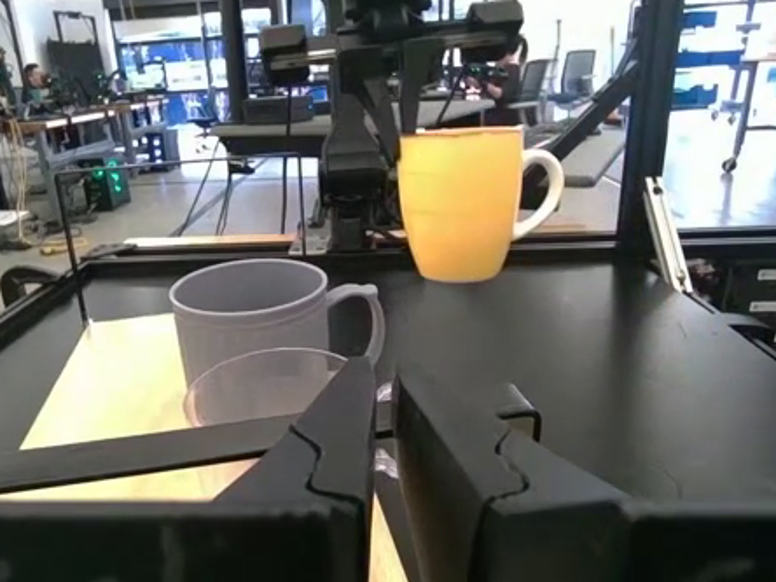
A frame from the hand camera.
The straight-line distance between the gripper tips and the handle at pixel [348, 291] is 222 millimetres.
The end-effector-frame vertical offset from the gripper line to the orange mug at pixel [460, 166] comes out to 6 millimetres up.
The left/right displacement of the grey-blue mug at pixel [240, 297] relative to the tool tip is 66 millimetres left.
